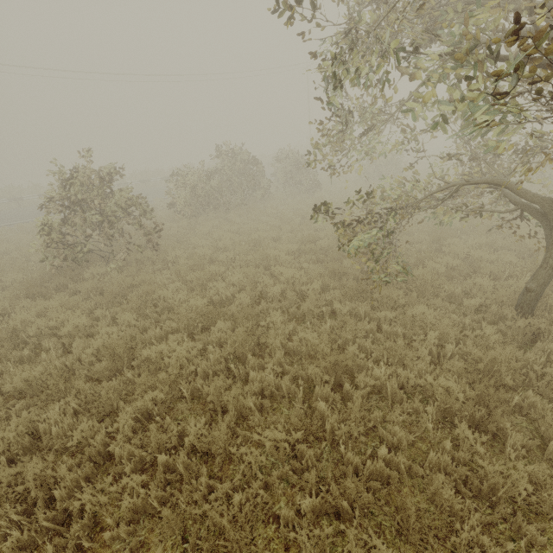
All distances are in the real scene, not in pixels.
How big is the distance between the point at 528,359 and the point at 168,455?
18.3ft

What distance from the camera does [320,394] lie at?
4.27 m

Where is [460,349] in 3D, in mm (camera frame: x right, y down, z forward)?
(3219, 1274, 4824)

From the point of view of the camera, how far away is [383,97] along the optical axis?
4.71 meters

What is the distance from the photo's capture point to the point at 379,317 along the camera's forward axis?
607 cm

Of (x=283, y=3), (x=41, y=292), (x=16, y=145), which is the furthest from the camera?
(x=16, y=145)

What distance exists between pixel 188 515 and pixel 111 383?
7.56 ft

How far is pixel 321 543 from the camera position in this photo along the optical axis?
2.70m

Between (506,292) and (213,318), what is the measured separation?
614 centimetres

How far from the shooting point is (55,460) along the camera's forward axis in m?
3.77

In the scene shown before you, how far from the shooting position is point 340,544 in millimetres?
2879

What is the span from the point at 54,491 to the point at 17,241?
47.9 feet

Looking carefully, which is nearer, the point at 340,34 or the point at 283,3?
the point at 283,3

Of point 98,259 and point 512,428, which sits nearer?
point 512,428

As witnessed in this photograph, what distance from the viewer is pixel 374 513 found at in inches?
122

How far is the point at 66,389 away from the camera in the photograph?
469cm

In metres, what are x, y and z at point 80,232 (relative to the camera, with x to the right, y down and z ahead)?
(-6.29, -1.40, 8.89)

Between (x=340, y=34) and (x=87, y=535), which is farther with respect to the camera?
(x=340, y=34)

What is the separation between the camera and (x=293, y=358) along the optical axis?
5.35 meters

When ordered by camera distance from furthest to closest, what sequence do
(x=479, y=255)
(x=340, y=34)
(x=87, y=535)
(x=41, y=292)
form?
1. (x=41, y=292)
2. (x=479, y=255)
3. (x=340, y=34)
4. (x=87, y=535)

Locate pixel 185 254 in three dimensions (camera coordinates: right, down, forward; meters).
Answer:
(-3.11, -0.75, 9.43)

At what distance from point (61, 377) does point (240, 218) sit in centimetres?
1069
